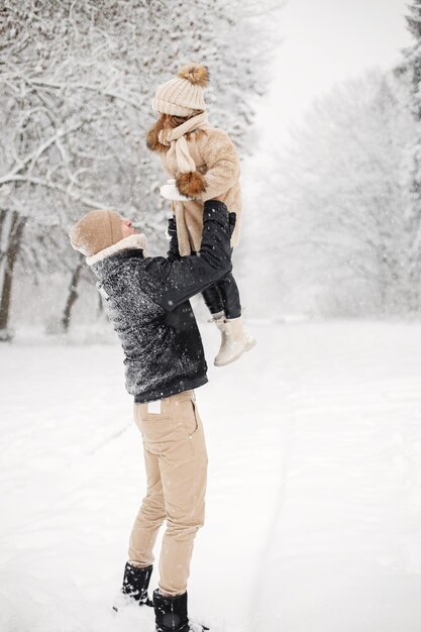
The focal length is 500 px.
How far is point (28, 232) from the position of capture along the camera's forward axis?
18.5 meters

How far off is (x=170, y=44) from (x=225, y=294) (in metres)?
7.83

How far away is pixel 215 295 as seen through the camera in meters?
2.86

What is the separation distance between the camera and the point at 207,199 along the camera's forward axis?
2.36m

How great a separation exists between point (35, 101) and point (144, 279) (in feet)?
29.2

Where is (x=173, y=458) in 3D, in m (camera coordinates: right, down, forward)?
(-0.18, 0.69, 2.40)

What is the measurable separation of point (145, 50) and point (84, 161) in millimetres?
3685

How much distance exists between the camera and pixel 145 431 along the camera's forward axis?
247 cm

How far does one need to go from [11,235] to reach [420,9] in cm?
1686

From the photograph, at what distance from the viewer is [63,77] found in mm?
8930

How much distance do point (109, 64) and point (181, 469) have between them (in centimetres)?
833

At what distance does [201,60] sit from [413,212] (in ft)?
47.3

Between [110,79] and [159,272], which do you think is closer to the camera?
[159,272]

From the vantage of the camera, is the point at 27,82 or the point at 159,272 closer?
the point at 159,272

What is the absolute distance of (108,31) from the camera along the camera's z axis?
28.9 feet

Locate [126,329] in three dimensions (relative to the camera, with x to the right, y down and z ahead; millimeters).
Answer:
(-411, 67, 2451)

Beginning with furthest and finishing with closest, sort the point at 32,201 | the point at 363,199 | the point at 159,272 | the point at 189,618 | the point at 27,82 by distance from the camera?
the point at 363,199 > the point at 32,201 > the point at 27,82 > the point at 189,618 > the point at 159,272

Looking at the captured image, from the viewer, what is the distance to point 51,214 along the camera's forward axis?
1462 centimetres

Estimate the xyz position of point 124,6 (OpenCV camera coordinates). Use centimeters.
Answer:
(-148, -535, 865)

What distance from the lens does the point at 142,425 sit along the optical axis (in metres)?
2.47

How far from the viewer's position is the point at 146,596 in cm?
291

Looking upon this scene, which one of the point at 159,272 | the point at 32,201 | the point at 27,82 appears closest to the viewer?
the point at 159,272

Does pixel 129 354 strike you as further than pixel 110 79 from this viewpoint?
No
